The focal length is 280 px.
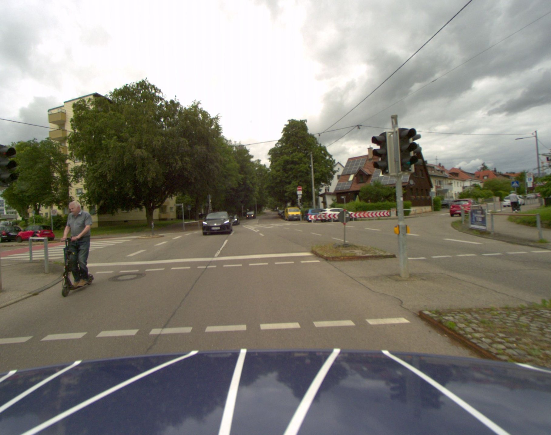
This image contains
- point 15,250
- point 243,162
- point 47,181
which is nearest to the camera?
point 15,250

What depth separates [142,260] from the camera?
9381mm

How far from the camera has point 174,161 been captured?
89.6 feet

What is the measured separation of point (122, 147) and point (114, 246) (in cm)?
1569

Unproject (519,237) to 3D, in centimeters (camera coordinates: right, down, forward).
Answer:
(946, 78, 1213)

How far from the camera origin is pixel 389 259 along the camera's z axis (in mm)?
9158

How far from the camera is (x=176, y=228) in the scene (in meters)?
33.9

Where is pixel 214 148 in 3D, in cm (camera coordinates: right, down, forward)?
(-798, -879, 3441)

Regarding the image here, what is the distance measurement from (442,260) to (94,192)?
106 feet

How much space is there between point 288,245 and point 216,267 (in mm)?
4935

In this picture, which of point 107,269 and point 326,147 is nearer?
point 107,269

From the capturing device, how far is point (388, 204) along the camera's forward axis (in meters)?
35.6

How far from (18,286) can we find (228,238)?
988 cm

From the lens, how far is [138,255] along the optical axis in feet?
34.5

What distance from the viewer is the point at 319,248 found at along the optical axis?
11.2 m

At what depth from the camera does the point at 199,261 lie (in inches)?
346

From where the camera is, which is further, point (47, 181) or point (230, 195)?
point (230, 195)

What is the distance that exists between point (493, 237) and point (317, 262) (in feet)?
27.3

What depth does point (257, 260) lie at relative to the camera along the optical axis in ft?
30.0

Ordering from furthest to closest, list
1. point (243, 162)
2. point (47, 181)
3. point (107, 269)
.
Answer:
point (243, 162) → point (47, 181) → point (107, 269)

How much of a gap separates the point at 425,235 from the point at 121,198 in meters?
30.6

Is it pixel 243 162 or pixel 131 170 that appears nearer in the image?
pixel 131 170

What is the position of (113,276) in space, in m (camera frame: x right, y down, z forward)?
(-4.47, 1.62, 7.13)
